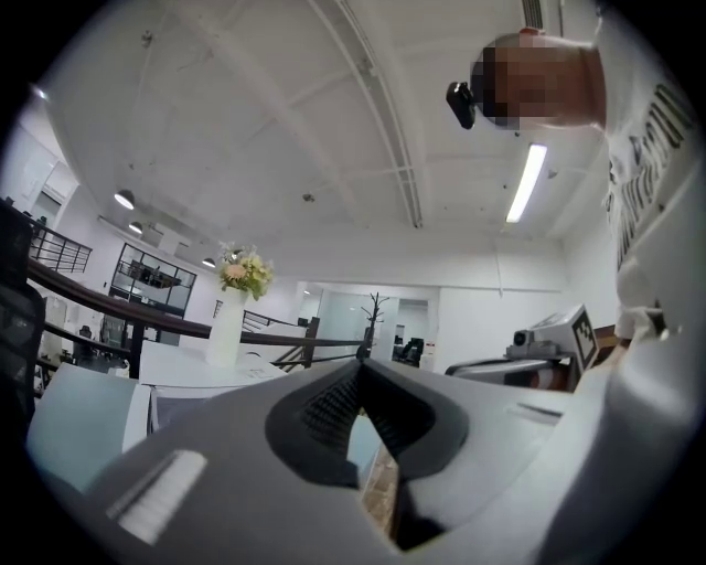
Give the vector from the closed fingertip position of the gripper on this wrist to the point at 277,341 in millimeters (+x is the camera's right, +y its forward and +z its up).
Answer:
(-621, 1055, -417)

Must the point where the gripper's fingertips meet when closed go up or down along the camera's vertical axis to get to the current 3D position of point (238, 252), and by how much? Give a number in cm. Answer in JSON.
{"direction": "up", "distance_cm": 14.2}

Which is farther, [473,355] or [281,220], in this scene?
[281,220]

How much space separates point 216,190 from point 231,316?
4.325 meters

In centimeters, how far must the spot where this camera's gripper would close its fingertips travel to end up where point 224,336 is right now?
48.5

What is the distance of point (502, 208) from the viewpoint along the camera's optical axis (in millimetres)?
2163

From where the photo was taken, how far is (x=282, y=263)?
13.579ft

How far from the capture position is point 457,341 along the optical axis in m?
2.372

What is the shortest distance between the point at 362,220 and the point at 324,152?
1.591 meters

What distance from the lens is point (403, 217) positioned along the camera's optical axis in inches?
125.91

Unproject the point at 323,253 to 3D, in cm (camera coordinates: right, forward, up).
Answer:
(-76.6, 374.7, 63.2)

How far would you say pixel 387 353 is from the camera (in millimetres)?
4206

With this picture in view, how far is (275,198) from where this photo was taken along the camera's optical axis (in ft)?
10.298

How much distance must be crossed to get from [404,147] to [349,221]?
2.120 meters

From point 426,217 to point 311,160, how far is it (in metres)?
2.247

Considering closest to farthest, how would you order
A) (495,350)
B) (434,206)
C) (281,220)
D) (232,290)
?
(232,290), (495,350), (434,206), (281,220)

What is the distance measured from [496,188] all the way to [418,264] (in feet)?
5.987

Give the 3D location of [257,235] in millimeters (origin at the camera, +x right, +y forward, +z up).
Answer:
(-2990, 4469, 1356)

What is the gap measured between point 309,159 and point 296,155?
0.745 ft

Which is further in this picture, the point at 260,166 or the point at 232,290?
the point at 260,166

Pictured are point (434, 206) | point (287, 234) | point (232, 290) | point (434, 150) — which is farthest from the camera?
point (287, 234)

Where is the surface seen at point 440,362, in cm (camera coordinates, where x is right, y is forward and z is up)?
(136.4, 238.2, -134.0)

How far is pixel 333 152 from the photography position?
2124mm

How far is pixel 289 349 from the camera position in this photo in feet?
9.373

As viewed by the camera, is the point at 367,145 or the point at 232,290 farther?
the point at 367,145

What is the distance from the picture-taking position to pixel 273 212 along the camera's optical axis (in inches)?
140.48

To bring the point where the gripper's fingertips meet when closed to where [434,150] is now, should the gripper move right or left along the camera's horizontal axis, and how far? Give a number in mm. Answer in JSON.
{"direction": "right", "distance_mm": 999}
